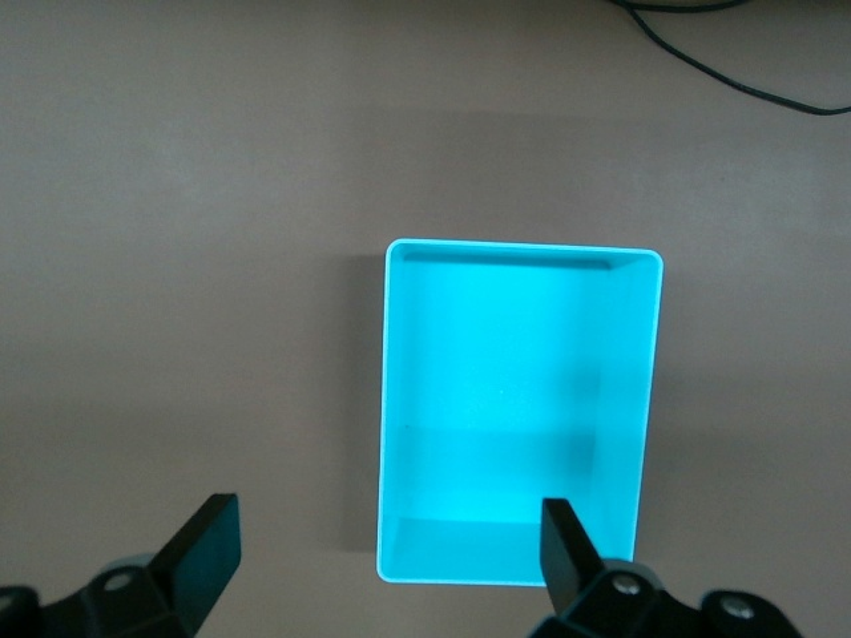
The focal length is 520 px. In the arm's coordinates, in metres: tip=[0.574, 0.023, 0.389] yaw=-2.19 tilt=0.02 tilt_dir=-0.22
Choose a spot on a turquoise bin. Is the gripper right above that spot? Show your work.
Turquoise bin: at (517, 412)
Where the gripper would land: (417, 339)
Offset right in the picture ~ 0.108 m
Offset up in the picture ~ -0.083 m
Picture right, in the arm's axes = (cos(yaw), sin(yaw)) = (cos(-2.19), sin(-2.19)) = (-0.580, -0.814)
Picture up, in the arm's axes = (-sin(yaw), cos(yaw)) = (0.814, -0.580)
Move = offset right * picture right + offset up * picture up = 0.108 * (-0.580, -0.814) + (-0.083) * (0.814, -0.580) = (-0.130, -0.040) m
New position = tip + move = (0.574, 0.023) + (-0.130, -0.040) = (0.444, -0.017) m
Distance to move = sqrt((-0.130)**2 + (-0.040)**2) = 0.136 m
Lined up (within 0.02 m)? 0.136 >= 0.02, so no
